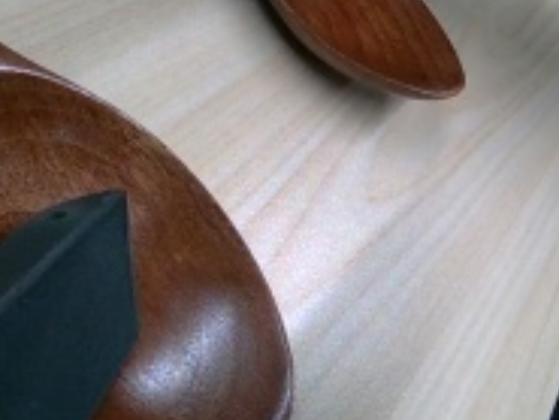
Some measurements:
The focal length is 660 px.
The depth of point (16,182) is 88 millimeters.
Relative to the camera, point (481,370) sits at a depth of 144 millimeters.
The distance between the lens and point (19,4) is 118 millimeters.
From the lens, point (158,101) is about 125 millimeters away.
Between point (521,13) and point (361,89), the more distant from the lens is point (521,13).
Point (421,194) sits 154 millimeters from the camera.
